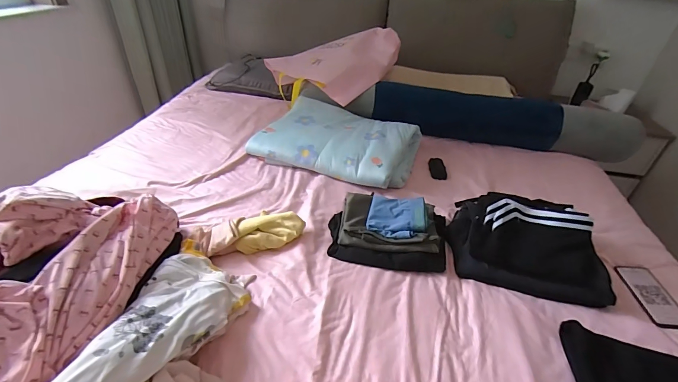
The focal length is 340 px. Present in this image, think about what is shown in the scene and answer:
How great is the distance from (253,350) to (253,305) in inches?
3.59

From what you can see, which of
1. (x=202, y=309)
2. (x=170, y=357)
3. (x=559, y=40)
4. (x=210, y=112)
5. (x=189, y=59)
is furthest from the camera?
(x=189, y=59)

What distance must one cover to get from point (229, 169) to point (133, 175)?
0.275 metres

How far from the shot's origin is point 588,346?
0.614 m

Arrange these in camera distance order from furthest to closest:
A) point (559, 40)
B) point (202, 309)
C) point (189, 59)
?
point (189, 59) > point (559, 40) > point (202, 309)

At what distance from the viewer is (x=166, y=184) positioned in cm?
100.6

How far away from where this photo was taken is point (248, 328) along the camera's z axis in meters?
0.636

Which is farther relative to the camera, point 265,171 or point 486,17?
point 486,17

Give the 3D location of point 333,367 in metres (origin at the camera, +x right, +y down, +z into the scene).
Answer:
(-0.009, 0.307, 0.585)

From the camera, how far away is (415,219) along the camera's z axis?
81.2 centimetres

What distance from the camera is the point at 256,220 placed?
80.6 centimetres

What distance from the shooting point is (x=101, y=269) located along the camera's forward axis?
572 millimetres

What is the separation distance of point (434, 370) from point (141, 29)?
6.315 ft

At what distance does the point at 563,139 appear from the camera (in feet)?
4.101

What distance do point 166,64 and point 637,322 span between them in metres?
2.166

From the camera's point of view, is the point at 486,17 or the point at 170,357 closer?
the point at 170,357

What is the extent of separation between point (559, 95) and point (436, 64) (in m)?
0.674

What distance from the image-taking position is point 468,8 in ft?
5.560

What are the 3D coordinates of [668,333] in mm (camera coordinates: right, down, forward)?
(661, 285, 674)

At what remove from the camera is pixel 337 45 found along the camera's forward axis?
1474 millimetres

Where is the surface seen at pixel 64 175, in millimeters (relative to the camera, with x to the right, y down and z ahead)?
(-840, -46, 1027)

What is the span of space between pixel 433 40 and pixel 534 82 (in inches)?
23.32

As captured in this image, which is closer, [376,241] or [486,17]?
[376,241]
